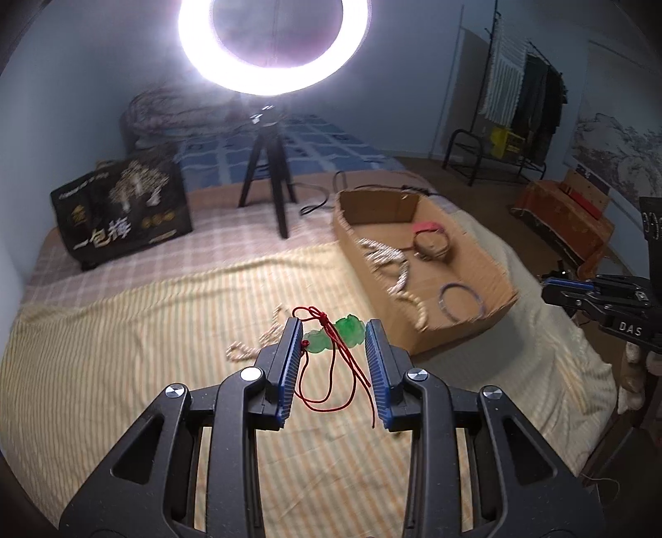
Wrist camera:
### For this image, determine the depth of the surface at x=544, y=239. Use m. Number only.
1.240

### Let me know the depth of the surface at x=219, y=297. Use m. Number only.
0.283

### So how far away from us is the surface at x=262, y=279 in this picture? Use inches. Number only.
12.3

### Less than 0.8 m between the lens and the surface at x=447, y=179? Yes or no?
no

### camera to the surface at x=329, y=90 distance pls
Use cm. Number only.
139.7

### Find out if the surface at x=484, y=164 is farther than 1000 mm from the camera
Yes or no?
yes

